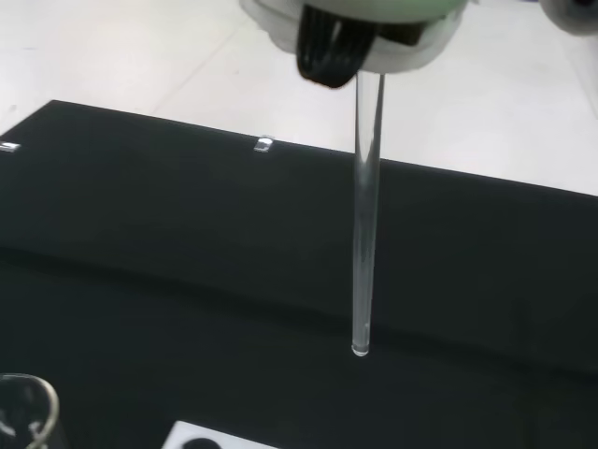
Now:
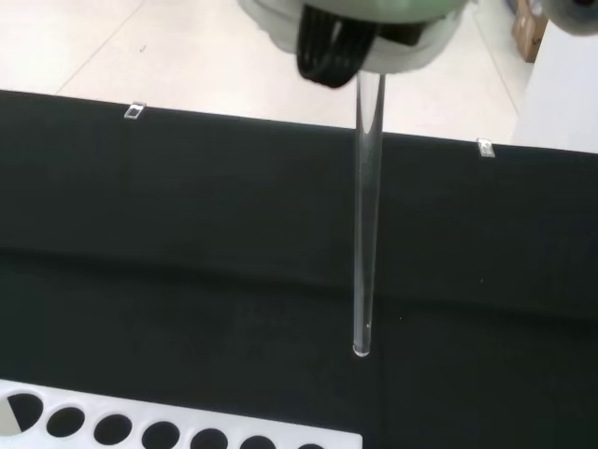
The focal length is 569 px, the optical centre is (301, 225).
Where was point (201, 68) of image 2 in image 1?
[286, 100]
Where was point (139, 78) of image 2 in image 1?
[228, 106]
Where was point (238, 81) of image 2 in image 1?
[322, 114]
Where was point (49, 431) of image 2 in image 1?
out of view
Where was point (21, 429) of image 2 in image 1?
out of view
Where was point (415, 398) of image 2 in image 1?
out of view
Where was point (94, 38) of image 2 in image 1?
[187, 65]
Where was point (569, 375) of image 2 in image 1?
out of view
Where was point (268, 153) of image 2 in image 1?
[391, 201]
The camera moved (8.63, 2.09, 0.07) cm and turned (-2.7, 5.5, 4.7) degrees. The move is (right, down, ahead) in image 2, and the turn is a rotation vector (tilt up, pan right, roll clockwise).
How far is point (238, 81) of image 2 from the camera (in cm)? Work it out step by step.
Match in image 1: (322, 114)
Lens distortion: small
With the camera's turn undone = (322, 114) rotated by (2.7, -5.5, -4.7) degrees = (257, 87)
Shift in x = 257 - 238 = 19 px
Pixels from centre = 257 - 301 = -44 px
Depth = (focal length * move right - pixels from centre * move ahead) / shift = (569 * 8.63 - (-44) * 0.07) / 19 = (4910.47 - (-3.08)) / 19 = 4913.55 / 19 = 258.6 cm
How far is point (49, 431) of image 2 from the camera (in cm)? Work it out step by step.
Match in image 1: out of view, so can't triangulate
Depth ≈ 33.7 cm
